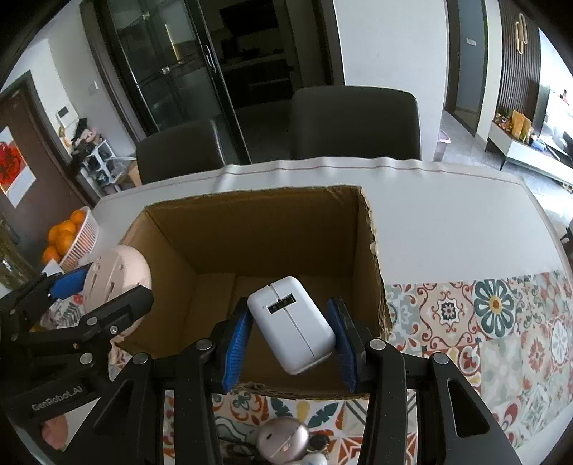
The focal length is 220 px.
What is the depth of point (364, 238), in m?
0.160
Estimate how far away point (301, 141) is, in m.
0.596
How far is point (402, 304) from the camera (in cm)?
25.0
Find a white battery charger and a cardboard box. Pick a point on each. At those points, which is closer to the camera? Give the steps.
White battery charger: at (299, 336), depth: about 8.9 cm
Cardboard box: at (213, 249), depth: about 25.4 cm
Compare the depths: 8.9 < 25.4
Answer: white battery charger
